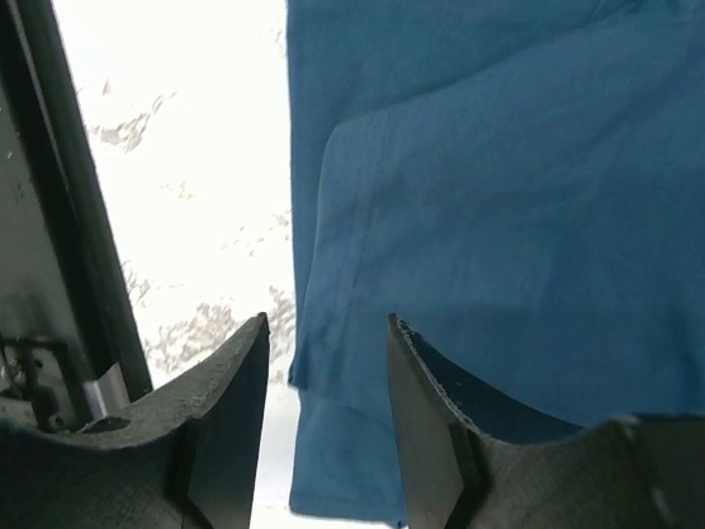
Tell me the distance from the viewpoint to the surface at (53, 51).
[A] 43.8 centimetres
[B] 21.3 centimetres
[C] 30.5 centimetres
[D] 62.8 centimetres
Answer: B
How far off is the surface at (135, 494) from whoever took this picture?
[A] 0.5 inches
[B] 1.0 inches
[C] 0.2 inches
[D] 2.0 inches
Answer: D
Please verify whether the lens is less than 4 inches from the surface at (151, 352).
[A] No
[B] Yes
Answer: A
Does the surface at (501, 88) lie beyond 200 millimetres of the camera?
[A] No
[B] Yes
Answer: A
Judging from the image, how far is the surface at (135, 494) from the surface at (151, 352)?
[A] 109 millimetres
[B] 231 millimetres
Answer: B
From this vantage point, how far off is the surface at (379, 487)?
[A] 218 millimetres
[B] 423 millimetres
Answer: A
